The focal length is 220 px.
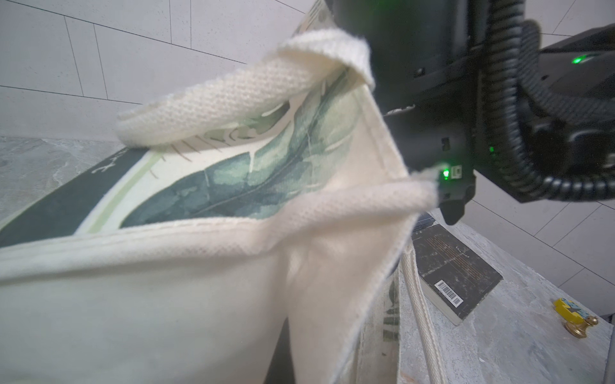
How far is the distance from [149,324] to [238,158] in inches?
2.82

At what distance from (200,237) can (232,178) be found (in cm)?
2.4

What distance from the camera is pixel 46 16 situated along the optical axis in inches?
14.52

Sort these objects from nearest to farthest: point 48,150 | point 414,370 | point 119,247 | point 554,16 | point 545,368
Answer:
point 119,247 < point 414,370 < point 545,368 < point 48,150 < point 554,16

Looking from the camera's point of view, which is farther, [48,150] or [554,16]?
[554,16]

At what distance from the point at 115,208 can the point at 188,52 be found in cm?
54.2

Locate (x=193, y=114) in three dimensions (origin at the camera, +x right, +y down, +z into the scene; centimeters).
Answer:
(-4.0, -3.0, 8.0)

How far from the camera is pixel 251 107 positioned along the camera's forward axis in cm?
8.0

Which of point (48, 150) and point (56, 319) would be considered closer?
point (56, 319)

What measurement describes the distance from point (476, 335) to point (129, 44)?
0.78 meters

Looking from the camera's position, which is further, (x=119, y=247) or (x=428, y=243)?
(x=428, y=243)

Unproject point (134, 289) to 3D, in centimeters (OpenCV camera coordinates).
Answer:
(-6.3, 3.2, 8.1)

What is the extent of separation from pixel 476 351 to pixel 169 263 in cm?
40.6

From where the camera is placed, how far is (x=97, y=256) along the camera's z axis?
0.07 metres

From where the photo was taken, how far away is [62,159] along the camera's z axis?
368 millimetres

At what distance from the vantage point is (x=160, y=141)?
0.09 meters

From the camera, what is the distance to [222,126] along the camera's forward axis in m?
0.09

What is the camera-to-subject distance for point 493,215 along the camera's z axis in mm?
620

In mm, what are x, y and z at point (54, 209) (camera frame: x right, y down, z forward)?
(-88, 3, 76)

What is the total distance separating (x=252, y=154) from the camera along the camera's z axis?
0.09 m

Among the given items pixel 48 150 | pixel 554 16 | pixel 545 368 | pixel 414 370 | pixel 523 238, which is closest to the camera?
pixel 414 370

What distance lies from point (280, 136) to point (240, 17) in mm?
560

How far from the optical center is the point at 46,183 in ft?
1.04
